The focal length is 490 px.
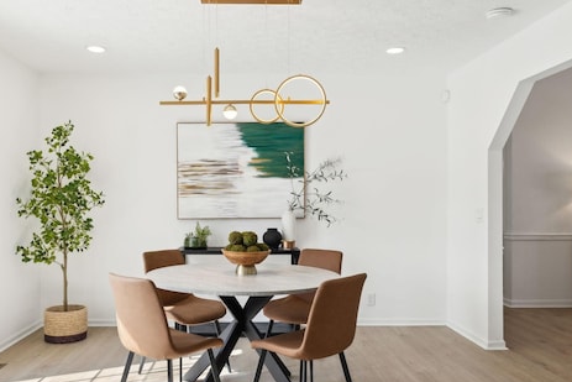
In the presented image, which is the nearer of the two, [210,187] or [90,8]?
[90,8]

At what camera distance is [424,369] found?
365 cm

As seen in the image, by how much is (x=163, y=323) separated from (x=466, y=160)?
337 centimetres

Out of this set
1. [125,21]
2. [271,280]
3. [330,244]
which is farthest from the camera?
[330,244]

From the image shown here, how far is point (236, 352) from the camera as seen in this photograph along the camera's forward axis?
13.0 ft

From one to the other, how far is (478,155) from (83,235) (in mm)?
3546

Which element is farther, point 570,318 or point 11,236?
point 570,318

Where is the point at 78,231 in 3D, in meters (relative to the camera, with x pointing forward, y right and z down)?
(4.47, -1.95, 0.38)

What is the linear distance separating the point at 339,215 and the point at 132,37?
253cm

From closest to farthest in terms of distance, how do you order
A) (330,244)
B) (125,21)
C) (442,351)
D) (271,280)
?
(271,280) → (125,21) → (442,351) → (330,244)

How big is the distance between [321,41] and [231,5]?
0.99 meters

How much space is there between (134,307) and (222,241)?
2.47 m

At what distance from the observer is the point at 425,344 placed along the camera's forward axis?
430cm

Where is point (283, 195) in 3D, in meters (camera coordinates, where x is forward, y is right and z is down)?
(4.87, -0.03, 0.05)

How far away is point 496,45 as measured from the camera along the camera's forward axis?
4.13 metres

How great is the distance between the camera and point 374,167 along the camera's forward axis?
5001 millimetres

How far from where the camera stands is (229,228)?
15.9 ft

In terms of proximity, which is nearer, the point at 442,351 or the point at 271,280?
the point at 271,280

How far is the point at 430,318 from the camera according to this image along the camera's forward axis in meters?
4.99

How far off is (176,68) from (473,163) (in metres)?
2.87

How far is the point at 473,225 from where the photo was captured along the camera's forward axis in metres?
4.53

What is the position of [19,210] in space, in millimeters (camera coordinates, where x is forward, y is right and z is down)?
(4232, -2395, 177)

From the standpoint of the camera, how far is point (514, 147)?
5836mm
